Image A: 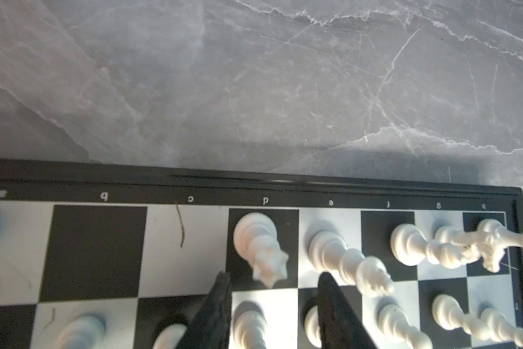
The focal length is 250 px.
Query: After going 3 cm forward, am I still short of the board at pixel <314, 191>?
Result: yes
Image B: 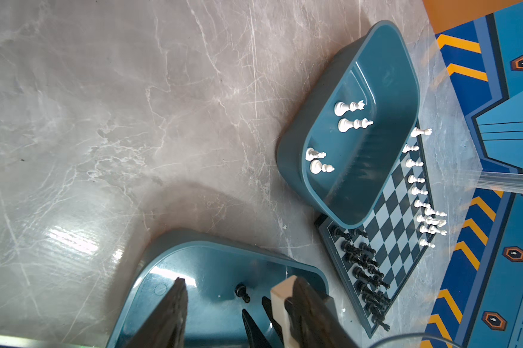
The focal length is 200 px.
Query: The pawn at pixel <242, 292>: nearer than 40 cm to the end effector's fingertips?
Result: yes
